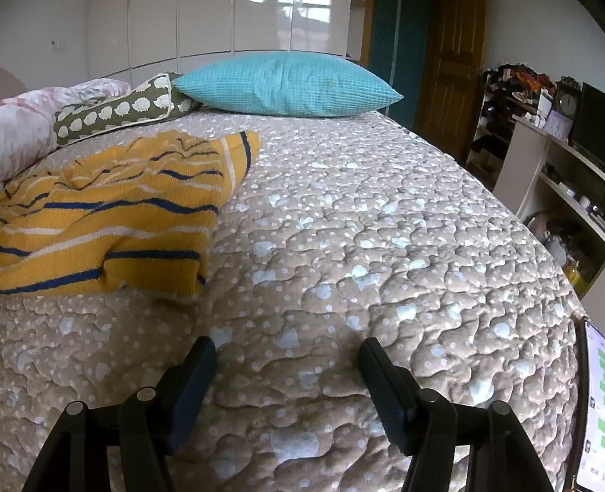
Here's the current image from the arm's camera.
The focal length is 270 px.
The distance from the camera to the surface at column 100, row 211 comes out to 4.7 inches.
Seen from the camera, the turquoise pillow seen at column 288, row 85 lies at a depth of 16.6 inches.
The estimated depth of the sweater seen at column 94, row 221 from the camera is 4.5 inches.
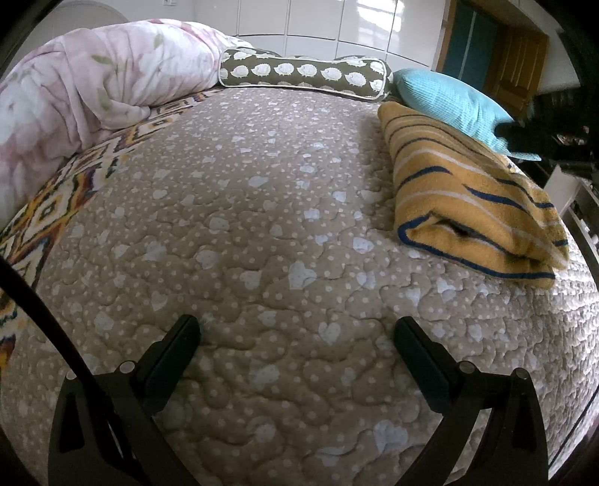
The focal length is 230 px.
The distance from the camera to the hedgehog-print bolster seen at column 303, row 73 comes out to 15.5 inches.
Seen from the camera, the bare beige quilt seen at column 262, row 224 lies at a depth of 5.9 inches.
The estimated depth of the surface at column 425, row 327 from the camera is 4.3 inches.
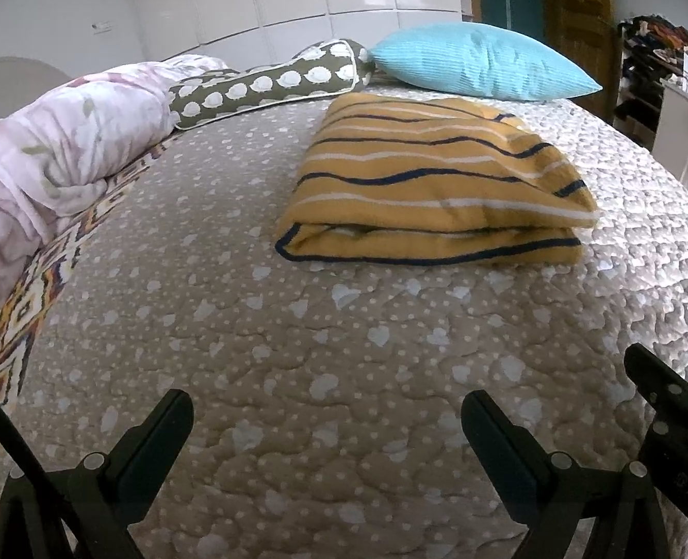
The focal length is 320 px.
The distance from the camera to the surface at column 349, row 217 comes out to 7.2 inches.
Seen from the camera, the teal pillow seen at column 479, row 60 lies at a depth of 15.9 inches.
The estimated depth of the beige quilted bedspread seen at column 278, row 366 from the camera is 6.3 inches.
